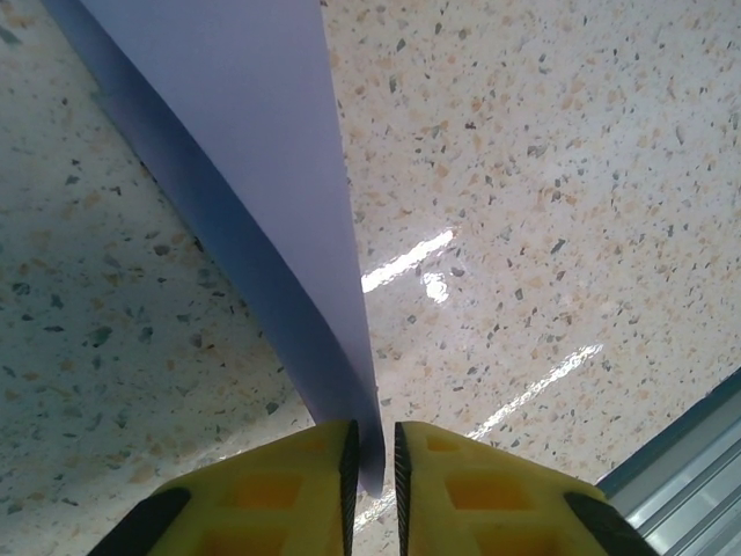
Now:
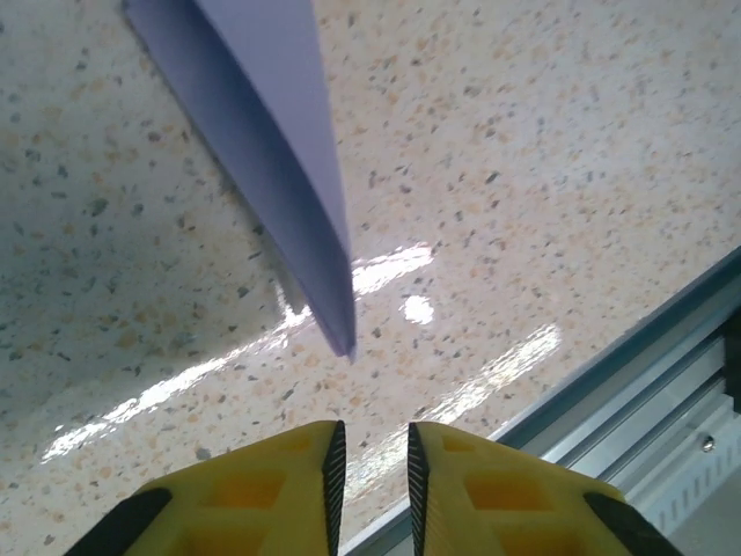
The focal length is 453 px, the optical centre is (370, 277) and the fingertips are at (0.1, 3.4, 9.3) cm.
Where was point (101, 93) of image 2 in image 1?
[97, 208]
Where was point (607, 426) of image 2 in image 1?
[675, 502]
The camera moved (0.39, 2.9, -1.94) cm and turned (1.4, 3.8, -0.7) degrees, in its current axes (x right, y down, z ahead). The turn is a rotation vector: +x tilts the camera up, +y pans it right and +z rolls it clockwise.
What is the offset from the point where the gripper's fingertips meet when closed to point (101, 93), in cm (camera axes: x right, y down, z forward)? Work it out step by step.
In image 1: (97, 208)
Lens distortion: small
With the camera's turn undone = (97, 208) rotated by (-1.4, -3.8, 0.7) degrees = (56, 213)
Parallax in y = 213 − 93 = 120 px
Pixels from centre = 213 − 277 = -64 px
Depth = (focal length × move down − pixels from centre × move ahead) / parallax = (453 × 2.9 − (-64) × (-1.94)) / 120 = (1313.7 − 124.16) / 120 = 1189.54 / 120 = 9.9 cm
Right of the camera = (x − centre x) × depth / focal length = (101 − 370) × 9.9 / 453 = -5.9 cm
Down from the camera = (y − centre y) × depth / focal length = (93 − 277) × 9.9 / 453 = -4.0 cm
From the fingertips = (right, down, depth) − fingertips = (-5.9, -4.0, 9.9) − (0.1, 3.4, 9.3) = (-6.0, -7.4, 0.6) cm
If I closed now, would that point be between the fingertips? no
